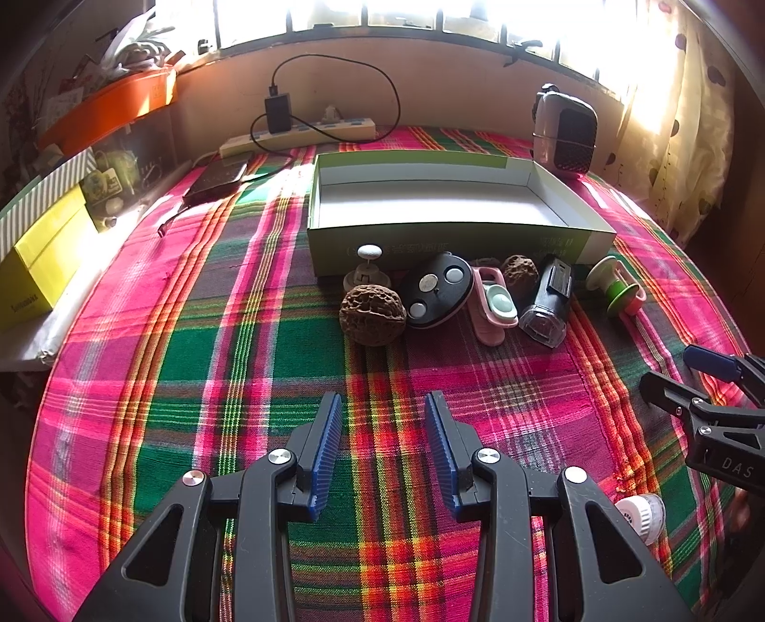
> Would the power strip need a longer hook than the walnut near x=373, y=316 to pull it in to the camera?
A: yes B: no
A
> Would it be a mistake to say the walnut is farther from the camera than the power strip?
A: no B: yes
B
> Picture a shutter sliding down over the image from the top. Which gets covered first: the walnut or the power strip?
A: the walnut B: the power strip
B
